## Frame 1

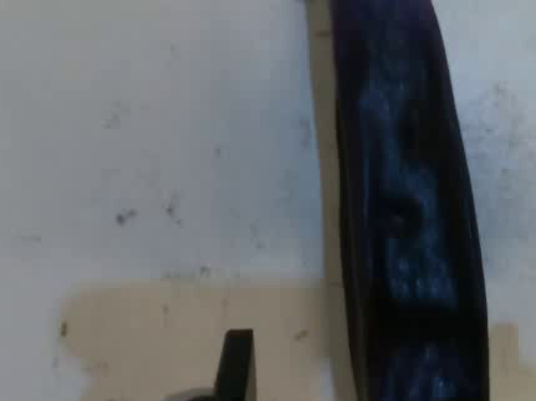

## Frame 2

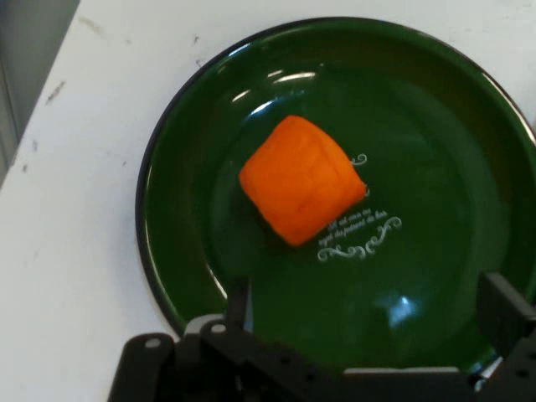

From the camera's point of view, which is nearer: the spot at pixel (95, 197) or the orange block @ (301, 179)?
The orange block @ (301, 179)

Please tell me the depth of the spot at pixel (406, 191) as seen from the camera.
302mm

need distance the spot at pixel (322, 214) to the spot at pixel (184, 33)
177mm

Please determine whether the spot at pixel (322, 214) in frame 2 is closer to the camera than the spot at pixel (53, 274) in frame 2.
Yes

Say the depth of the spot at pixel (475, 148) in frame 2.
301mm

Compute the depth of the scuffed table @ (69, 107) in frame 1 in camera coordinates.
241mm

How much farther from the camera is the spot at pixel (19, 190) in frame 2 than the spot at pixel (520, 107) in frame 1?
89mm

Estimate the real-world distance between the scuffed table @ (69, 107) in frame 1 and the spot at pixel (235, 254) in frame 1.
71mm

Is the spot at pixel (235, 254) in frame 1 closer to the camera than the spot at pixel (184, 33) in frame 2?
Yes

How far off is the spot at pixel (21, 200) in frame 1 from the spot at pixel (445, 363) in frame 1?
141mm

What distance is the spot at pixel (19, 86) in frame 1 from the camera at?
242mm

